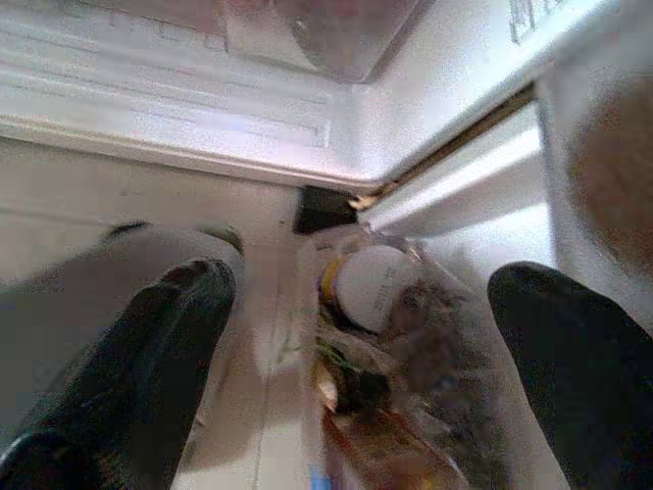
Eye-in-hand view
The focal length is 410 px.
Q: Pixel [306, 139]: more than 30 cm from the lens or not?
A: yep
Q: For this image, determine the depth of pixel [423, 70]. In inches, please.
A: 13.6 in
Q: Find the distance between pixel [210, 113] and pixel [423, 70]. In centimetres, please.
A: 25.4 cm
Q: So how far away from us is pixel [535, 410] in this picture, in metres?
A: 0.086 m
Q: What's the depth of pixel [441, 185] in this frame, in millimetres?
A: 312 mm
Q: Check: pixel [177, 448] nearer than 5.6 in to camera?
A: yep
